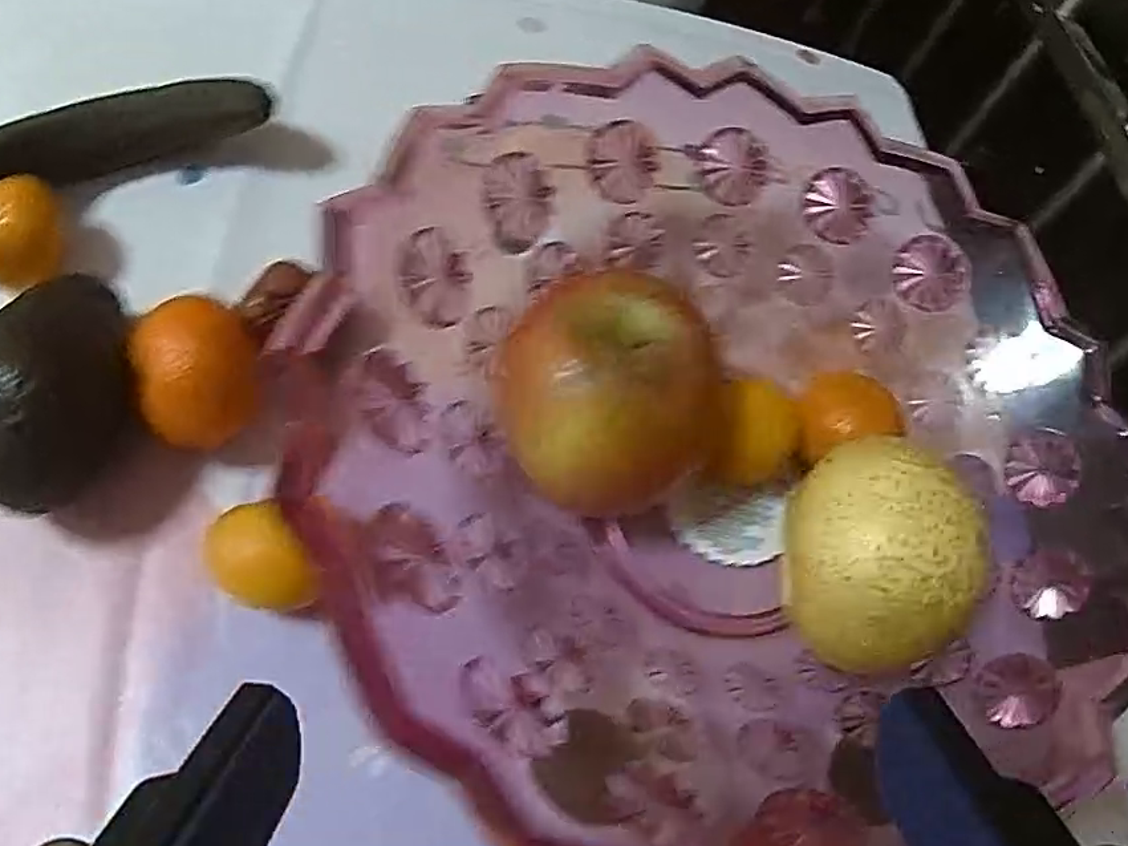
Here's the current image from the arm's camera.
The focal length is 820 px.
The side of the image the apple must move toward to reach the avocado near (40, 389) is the left.
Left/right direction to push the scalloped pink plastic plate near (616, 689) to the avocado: left.
